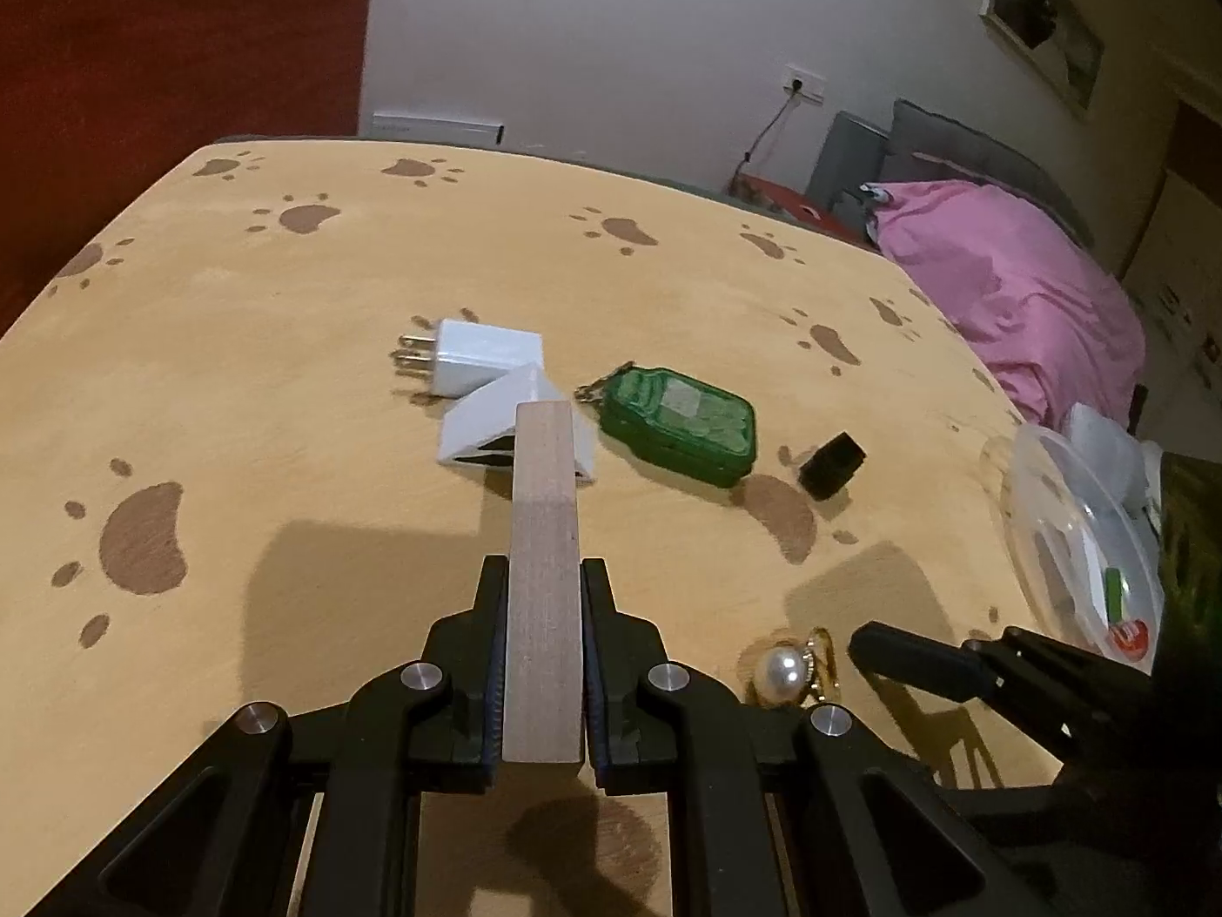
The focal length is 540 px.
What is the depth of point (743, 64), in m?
1.323
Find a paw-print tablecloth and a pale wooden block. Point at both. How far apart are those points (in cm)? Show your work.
Paw-print tablecloth: pixel (278, 384), depth ≈ 20.1 cm
Pale wooden block: pixel (544, 506), depth ≈ 12.1 cm
Offset across the image ≈ 11.4 cm
Depth offset = 20.1 - 12.1 = 8.0 cm
Straight-line distance = √(offset across the image² + depth offset²) = √(11.4² + 8.0²) = 13.9 cm
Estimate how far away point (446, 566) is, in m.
0.165
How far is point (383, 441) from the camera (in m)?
0.193
